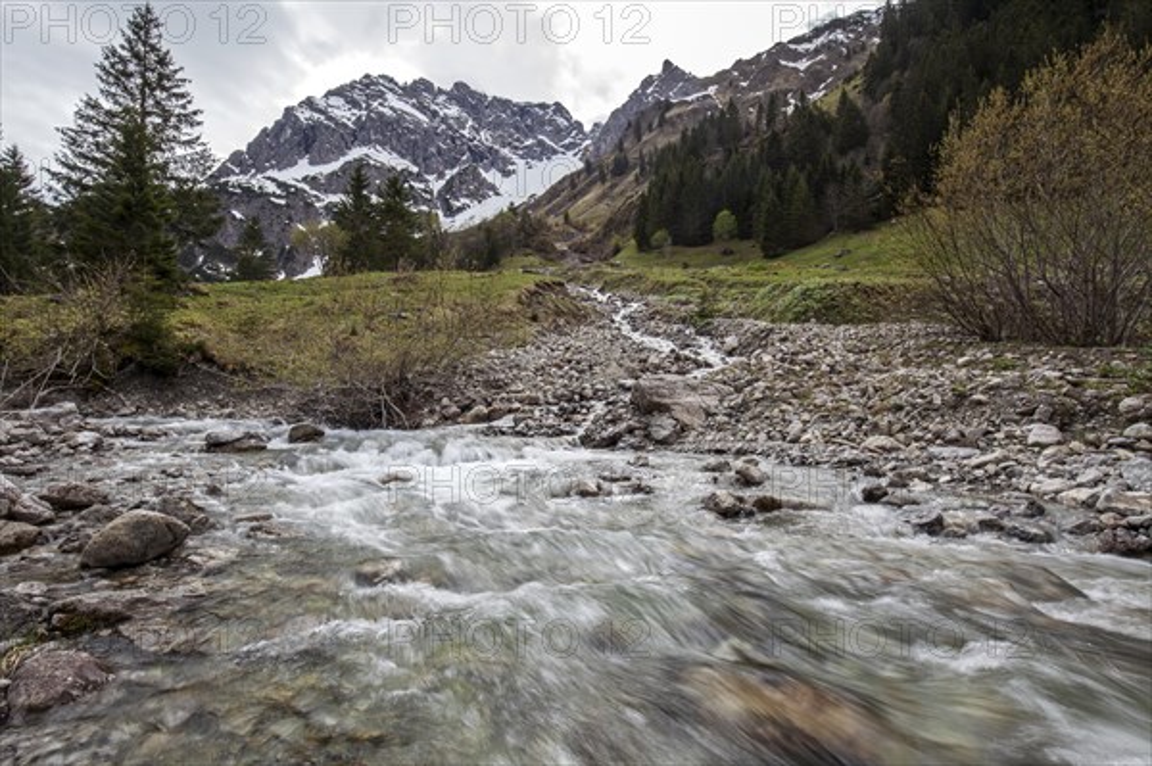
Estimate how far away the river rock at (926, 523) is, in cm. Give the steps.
Opposite edges: (911, 524), (945, 524)
Actual size ≈ 37.1 cm
Apparent size = 945 - 911 = 34 px
Focal length ≈ 580 px
Distance from the camera = focal length * actual size / apparent size = 580 * 37.1 / 34 = 632.9 cm
